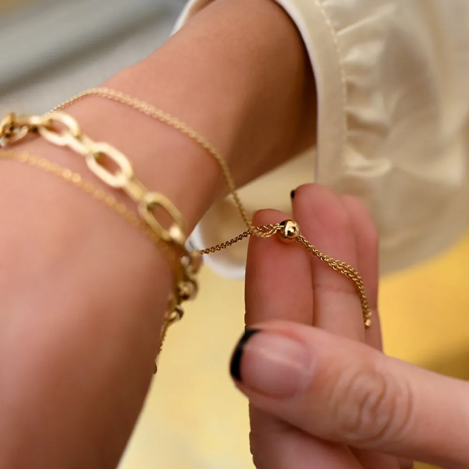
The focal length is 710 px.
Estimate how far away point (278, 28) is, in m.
0.174
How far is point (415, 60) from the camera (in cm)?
19.5
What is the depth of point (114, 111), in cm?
13.8
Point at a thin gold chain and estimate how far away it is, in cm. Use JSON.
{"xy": [231, 186], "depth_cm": 14.9}
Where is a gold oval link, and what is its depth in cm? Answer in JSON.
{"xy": [156, 224], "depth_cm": 12.5}
